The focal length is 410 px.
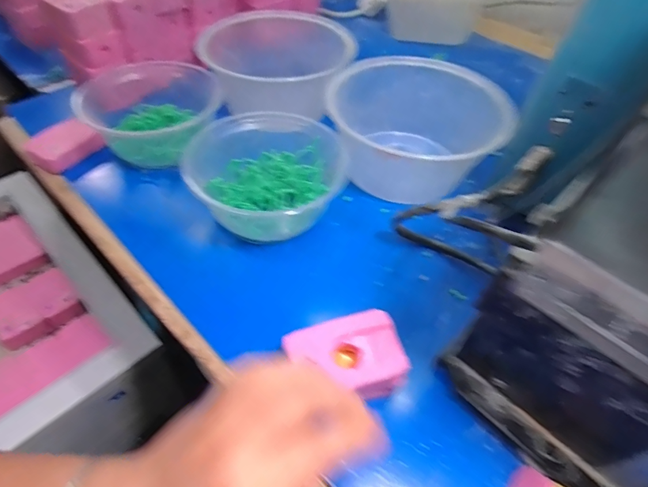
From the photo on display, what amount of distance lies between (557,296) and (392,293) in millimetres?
185

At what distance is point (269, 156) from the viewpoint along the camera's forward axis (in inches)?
15.06

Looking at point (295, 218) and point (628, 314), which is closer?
point (628, 314)

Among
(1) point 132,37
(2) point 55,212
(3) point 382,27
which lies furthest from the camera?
(3) point 382,27

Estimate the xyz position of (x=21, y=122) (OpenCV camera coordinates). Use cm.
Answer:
(-37.0, -14.8, 48.3)

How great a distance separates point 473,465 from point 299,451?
13.2cm

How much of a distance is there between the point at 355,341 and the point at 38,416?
0.342m

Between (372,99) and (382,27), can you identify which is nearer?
(372,99)

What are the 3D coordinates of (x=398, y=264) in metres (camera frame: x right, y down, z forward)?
(0.062, 0.018, 0.349)

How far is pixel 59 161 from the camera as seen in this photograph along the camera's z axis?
39.4cm

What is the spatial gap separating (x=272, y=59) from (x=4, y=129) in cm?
33.0

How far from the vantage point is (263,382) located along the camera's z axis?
0.195 m

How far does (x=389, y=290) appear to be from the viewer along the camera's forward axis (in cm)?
33.4

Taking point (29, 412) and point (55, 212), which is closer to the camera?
point (29, 412)

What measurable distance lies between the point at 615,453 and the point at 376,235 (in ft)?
0.711

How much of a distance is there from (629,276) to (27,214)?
2.294 ft

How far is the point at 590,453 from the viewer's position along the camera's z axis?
0.239 m

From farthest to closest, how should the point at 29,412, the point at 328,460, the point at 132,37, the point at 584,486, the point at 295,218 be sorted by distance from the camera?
the point at 132,37 → the point at 29,412 → the point at 295,218 → the point at 584,486 → the point at 328,460

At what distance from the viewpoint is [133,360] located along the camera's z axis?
0.437 m

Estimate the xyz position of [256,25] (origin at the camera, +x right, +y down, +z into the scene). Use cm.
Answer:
(-7.8, -25.1, 47.0)

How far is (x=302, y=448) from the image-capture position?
0.182 m

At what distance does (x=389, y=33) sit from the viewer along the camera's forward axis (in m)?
0.648

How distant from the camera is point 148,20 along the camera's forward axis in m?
0.441
